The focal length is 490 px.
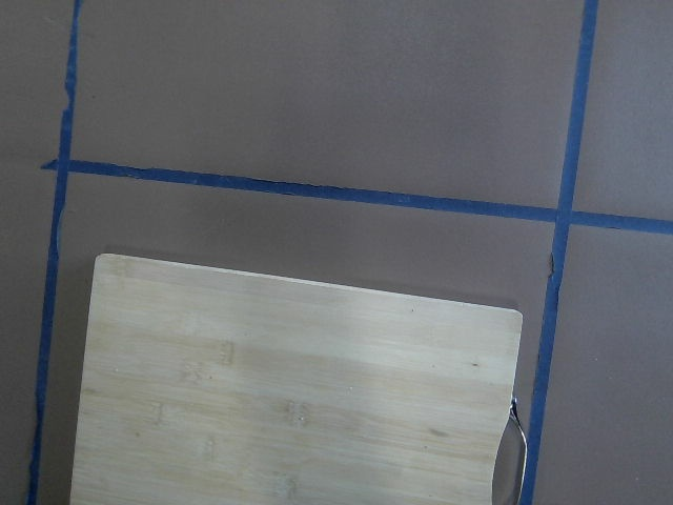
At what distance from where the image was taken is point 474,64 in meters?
0.379

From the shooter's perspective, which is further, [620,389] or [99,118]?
[99,118]

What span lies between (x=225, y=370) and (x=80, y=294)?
0.465ft

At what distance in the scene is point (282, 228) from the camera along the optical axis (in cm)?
39.3

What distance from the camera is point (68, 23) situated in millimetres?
406

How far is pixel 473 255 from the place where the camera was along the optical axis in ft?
1.249

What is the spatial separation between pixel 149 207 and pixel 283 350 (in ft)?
0.530

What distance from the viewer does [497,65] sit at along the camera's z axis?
378mm

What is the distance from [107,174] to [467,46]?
0.309m

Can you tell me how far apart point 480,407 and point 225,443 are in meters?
0.200

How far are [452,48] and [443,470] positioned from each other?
0.326 metres

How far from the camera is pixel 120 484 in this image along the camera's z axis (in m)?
0.393

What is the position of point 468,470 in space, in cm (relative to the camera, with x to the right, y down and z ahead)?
(10.0, 16.8, 37.1)

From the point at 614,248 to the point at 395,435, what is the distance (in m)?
0.220

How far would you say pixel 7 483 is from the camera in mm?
415

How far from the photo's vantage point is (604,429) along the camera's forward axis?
0.375 metres

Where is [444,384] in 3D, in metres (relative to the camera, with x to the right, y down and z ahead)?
(0.081, 0.102, 0.371)

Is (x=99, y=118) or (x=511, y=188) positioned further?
(x=99, y=118)

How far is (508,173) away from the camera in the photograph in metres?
0.378

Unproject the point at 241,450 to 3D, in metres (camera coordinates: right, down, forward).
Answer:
(-0.076, 0.158, 0.384)

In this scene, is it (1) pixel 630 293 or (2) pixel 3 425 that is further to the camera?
(2) pixel 3 425
